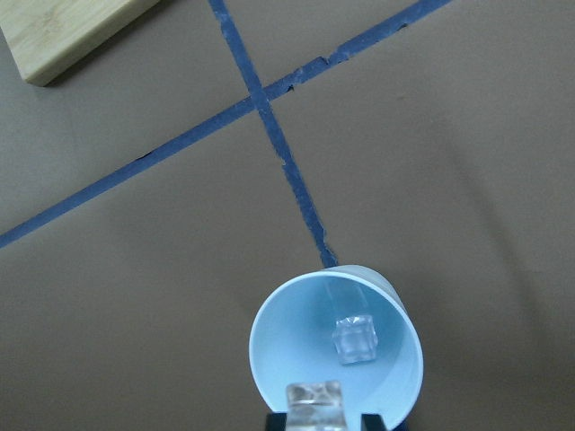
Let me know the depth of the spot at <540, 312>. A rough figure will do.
232 millimetres
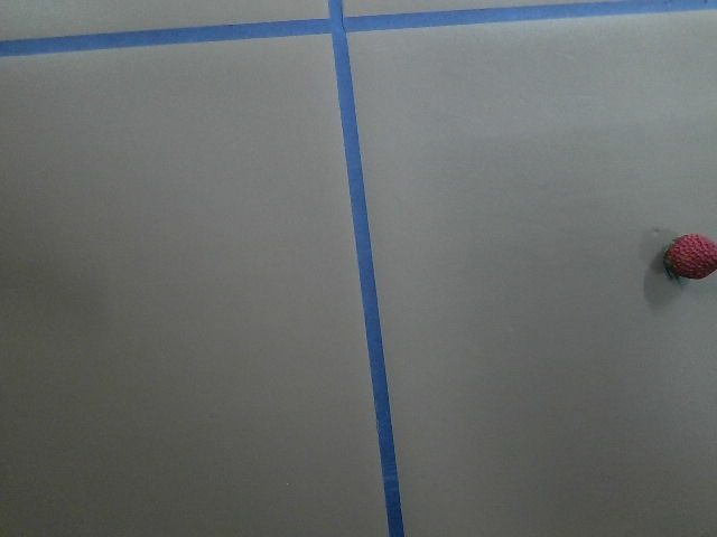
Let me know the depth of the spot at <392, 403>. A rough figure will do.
340 millimetres
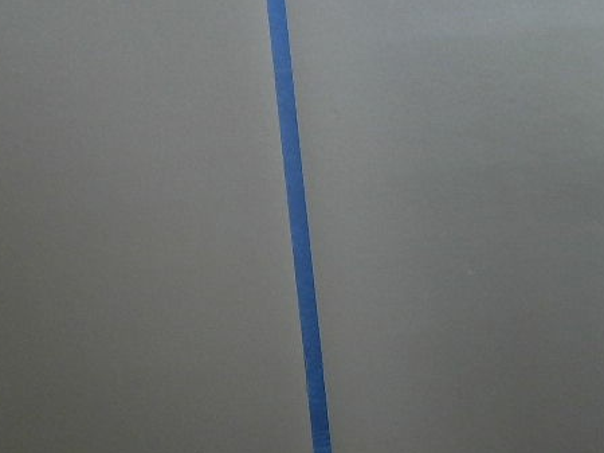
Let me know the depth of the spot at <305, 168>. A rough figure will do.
335 millimetres
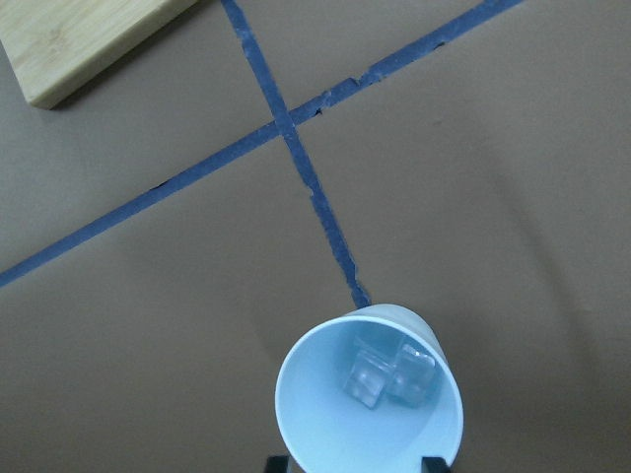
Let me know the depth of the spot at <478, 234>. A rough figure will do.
247 millimetres
